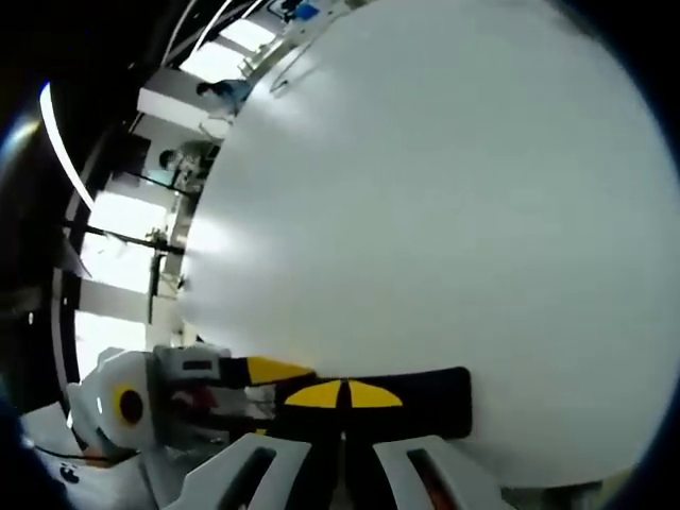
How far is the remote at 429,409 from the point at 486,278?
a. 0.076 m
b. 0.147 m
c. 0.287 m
a

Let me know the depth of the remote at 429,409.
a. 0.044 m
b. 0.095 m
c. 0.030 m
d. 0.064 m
b

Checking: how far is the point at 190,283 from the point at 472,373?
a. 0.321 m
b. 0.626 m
b

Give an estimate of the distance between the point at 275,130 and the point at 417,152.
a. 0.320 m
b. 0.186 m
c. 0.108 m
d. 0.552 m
a

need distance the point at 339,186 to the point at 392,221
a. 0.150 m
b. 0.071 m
b

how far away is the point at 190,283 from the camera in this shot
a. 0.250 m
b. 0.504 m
b

